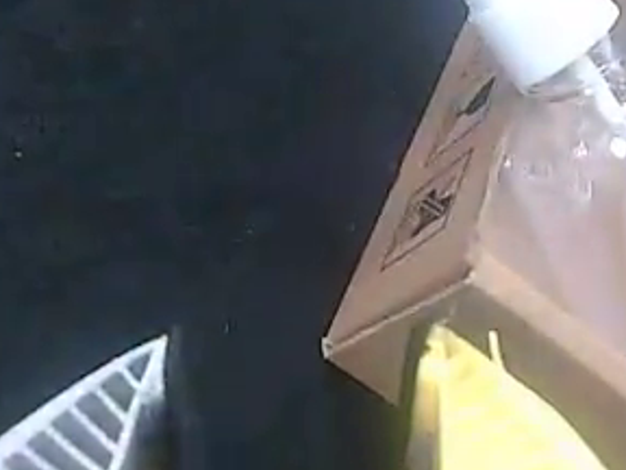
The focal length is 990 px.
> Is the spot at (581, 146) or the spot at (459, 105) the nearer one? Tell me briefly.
It's the spot at (581, 146).
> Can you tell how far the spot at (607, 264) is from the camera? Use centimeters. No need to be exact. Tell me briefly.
Looks like 21 centimetres.
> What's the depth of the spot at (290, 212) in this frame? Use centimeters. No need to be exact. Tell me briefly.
About 22 centimetres from the camera.
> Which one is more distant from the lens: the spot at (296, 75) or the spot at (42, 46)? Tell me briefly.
Probably the spot at (296, 75).
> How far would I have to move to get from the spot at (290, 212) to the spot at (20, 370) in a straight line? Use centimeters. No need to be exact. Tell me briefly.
Somewhere around 7 centimetres.
